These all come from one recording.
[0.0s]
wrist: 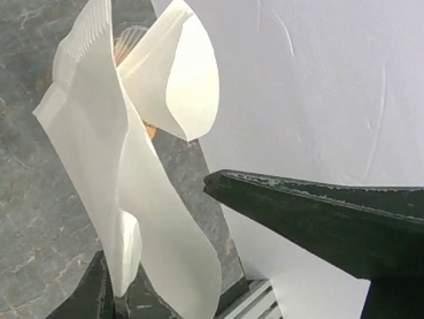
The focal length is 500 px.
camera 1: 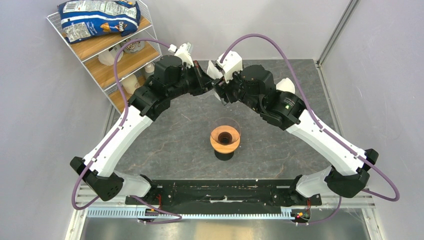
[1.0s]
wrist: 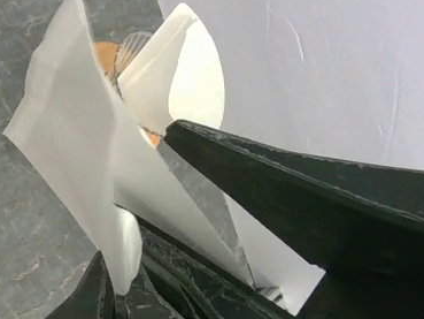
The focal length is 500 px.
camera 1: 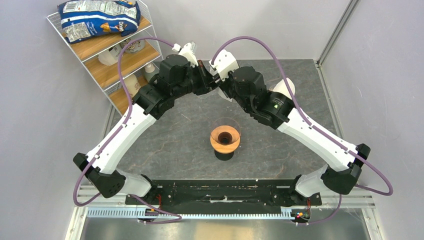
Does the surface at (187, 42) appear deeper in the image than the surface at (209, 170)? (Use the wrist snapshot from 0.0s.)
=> No.
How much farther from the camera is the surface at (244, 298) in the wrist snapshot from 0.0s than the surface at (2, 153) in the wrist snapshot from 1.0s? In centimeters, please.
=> 30.4 cm.
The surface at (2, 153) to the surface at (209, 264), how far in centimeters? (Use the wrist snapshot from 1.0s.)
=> Approximately 45.3 cm.
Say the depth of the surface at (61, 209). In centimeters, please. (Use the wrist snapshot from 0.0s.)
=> Approximately 57.1 cm.
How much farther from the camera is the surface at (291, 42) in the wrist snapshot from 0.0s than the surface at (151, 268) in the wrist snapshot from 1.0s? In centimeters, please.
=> 62.9 cm.
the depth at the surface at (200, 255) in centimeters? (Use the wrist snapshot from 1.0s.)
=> Approximately 13.3 cm.
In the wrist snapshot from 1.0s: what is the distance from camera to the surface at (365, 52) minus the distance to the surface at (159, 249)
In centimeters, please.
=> Approximately 57.3 cm.
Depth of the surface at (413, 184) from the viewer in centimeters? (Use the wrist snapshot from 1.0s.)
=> Approximately 13.5 cm.
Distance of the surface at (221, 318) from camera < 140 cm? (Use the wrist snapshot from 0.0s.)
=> Yes.
